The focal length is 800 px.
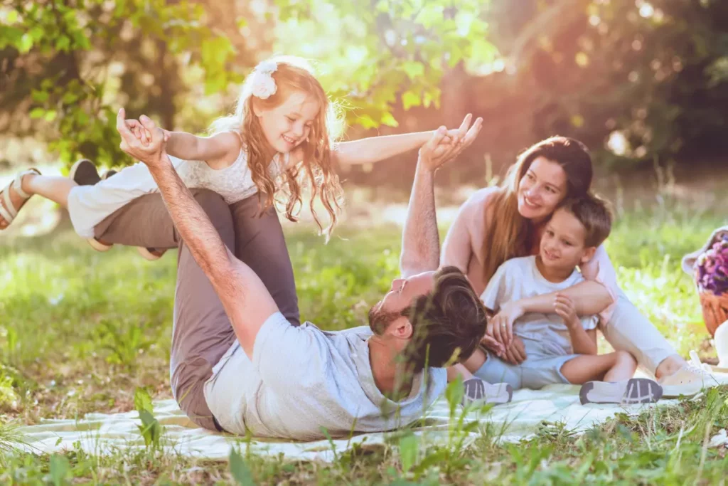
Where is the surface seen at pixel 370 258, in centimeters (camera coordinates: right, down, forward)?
(5, 13, 682)

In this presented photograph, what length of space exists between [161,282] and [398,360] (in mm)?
4116

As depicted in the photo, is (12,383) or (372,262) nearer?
(12,383)

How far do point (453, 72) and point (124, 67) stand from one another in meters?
5.33

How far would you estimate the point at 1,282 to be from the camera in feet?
21.2

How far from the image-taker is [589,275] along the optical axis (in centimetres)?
387

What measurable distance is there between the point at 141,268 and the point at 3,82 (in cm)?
196

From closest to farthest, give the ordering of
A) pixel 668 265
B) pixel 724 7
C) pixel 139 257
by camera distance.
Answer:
pixel 668 265 < pixel 139 257 < pixel 724 7

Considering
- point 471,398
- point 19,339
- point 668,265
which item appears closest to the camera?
point 471,398

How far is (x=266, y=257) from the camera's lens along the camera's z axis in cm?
342

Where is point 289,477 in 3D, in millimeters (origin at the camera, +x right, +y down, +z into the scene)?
(-217, 684, 2330)

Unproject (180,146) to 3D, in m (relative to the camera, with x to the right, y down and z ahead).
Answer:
(-0.68, -0.36, 2.94)

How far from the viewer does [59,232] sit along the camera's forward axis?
40.8 ft

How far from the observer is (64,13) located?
15.4 feet

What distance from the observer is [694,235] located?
6.31 meters

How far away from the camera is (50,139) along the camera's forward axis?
11.8 metres

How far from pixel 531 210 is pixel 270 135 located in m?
1.35

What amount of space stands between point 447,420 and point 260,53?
11.2m

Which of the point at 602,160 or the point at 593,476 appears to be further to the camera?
the point at 602,160

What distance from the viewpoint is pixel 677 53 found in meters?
11.7

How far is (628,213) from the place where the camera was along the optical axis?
9.38m

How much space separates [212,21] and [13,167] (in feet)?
14.6

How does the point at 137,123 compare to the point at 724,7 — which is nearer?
the point at 137,123
